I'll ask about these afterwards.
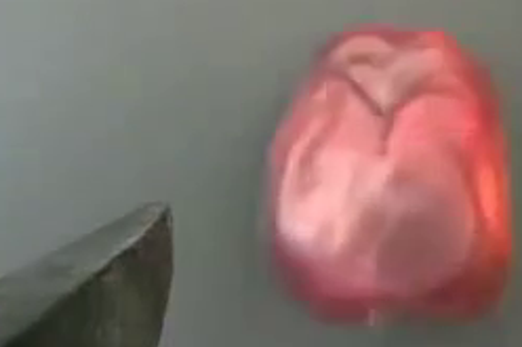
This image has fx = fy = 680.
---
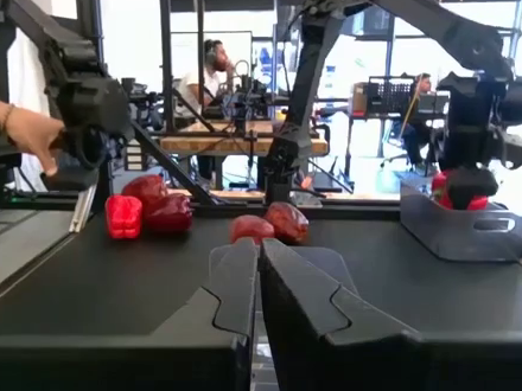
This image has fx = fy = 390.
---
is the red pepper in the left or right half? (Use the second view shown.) left
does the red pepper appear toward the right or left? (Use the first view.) right
